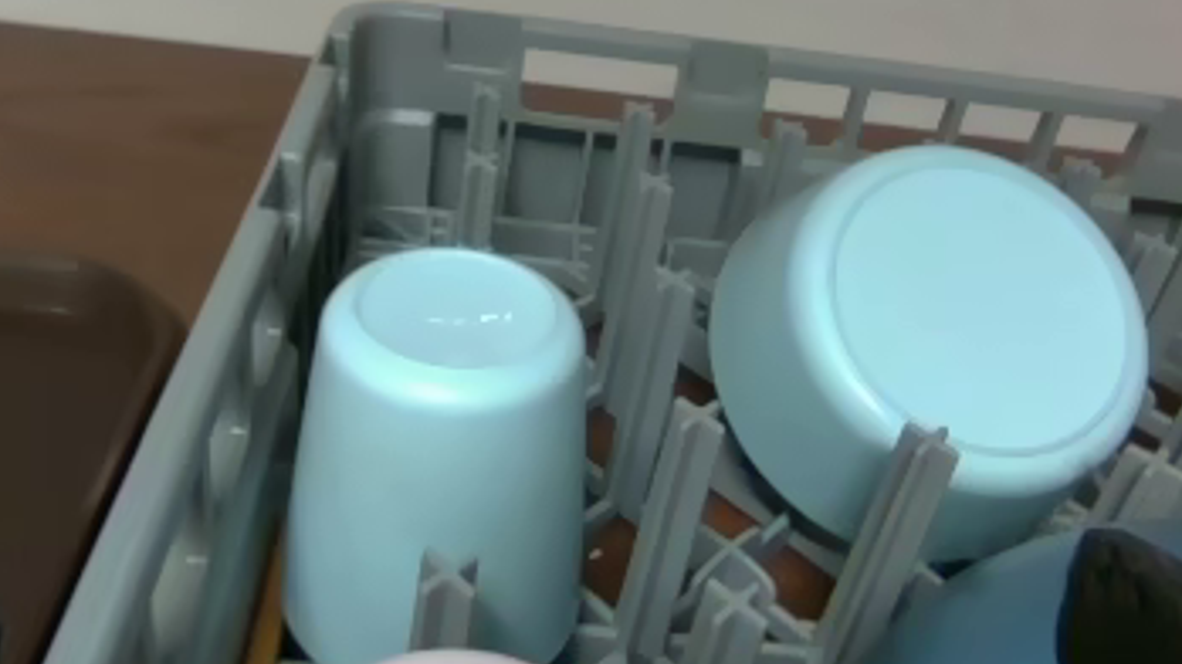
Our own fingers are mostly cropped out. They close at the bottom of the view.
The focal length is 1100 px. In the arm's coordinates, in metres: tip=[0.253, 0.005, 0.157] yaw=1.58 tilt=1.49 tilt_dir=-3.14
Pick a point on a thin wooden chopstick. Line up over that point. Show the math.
Thin wooden chopstick: at (265, 645)
Spot straight below the gripper: below the picture
Gap right in the picture ≈ -0.043 m
Gap up in the picture ≈ 0.112 m
Picture right, in the arm's axes = (cos(yaw), sin(yaw)) = (cos(1.58), sin(1.58)) = (-0.009, 1.000)
Picture up, in the arm's axes = (-sin(yaw), cos(yaw)) = (-1.000, -0.009)
Move = gap right × picture right + gap up × picture up = -0.043 × (-0.009, 1.000) + 0.112 × (-1.000, -0.009) = (-0.112, -0.044) m
Target = tip + move = (0.253, 0.005) + (-0.112, -0.044) = (0.141, -0.039) m
Length of the move = √((-0.112)² + (-0.044)²) = 0.120 m
Lined up already (within 0.02 m)? 0.120 ≥ 0.02, so no
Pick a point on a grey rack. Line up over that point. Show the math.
Grey rack: at (191, 475)
Spot straight below the gripper: below the picture
Gap right in the picture ≈ -0.053 m
Gap up in the picture ≈ 0.094 m
Picture right, in the arm's axes = (cos(yaw), sin(yaw)) = (cos(1.58), sin(1.58)) = (-0.009, 1.000)
Picture up, in the arm's axes = (-sin(yaw), cos(yaw)) = (-1.000, -0.009)
Move = gap right × picture right + gap up × picture up = -0.053 × (-0.009, 1.000) + 0.094 × (-1.000, -0.009) = (-0.094, -0.054) m
Target = tip + move = (0.253, 0.005) + (-0.094, -0.054) = (0.159, -0.049) m
Length of the move = √((-0.094)² + (-0.054)²) = 0.108 m
Lined up already (within 0.02 m)? 0.108 ≥ 0.02, so no
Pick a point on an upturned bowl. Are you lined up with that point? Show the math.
Upturned bowl: at (936, 340)
Spot straight below the gripper: below the picture
Gap right in the picture ≈ 0.118 m
Gap up in the picture ≈ 0.165 m
Picture right, in the arm's axes = (cos(yaw), sin(yaw)) = (cos(1.58), sin(1.58)) = (-0.009, 1.000)
Picture up, in the arm's axes = (-sin(yaw), cos(yaw)) = (-1.000, -0.009)
Move = gap right × picture right + gap up × picture up = 0.118 × (-0.009, 1.000) + 0.165 × (-1.000, -0.009) = (-0.166, 0.117) m
Target = tip + move = (0.253, 0.005) + (-0.166, 0.117) = (0.087, 0.122) m
Length of the move = √((-0.166)² + 0.117²) = 0.203 m
Lined up (within 0.02 m)? 0.203 ≥ 0.02, so no
